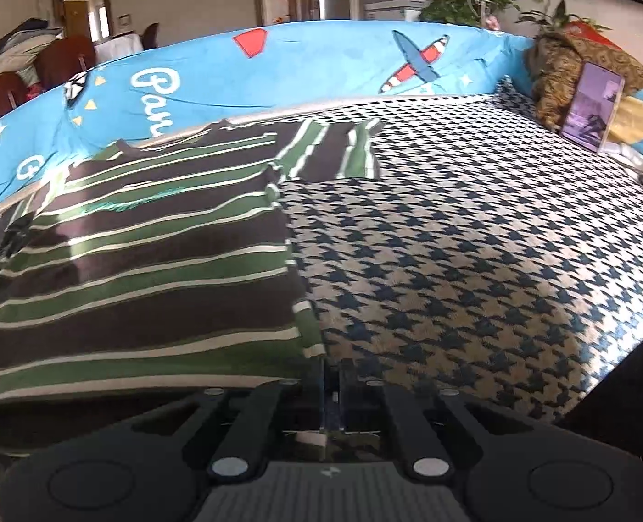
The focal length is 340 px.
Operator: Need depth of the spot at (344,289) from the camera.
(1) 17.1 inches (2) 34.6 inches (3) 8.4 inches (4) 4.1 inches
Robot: 3
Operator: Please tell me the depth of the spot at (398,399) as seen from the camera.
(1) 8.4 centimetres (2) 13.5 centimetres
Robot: 1
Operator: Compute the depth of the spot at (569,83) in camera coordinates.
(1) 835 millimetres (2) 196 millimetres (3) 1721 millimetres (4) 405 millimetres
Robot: 4
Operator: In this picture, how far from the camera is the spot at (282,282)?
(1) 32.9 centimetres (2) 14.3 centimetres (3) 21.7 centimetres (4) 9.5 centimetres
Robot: 3
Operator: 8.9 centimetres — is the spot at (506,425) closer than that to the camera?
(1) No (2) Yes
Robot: 2
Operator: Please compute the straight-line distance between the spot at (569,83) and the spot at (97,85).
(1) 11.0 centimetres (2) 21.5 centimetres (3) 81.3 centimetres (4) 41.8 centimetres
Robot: 3
